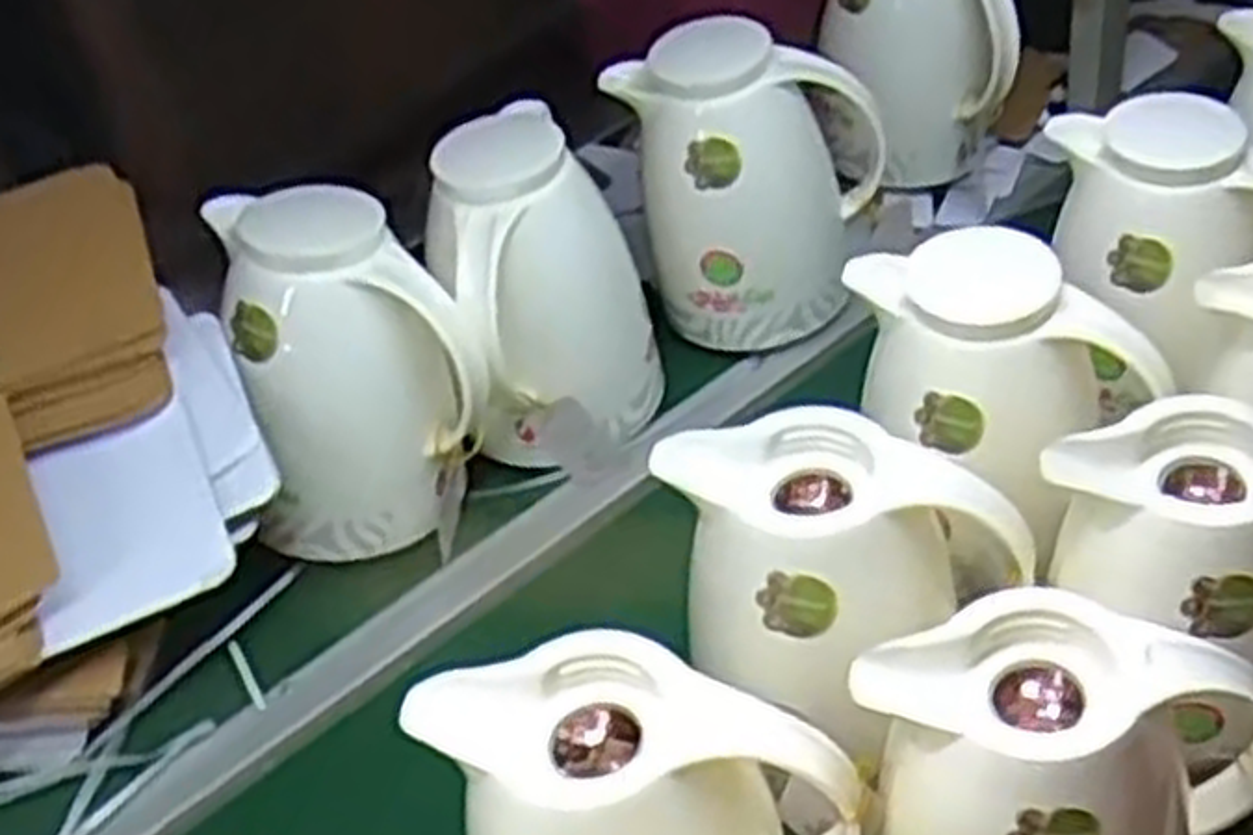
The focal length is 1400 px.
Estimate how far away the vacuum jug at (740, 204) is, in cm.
106.8
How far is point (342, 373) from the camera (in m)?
0.836
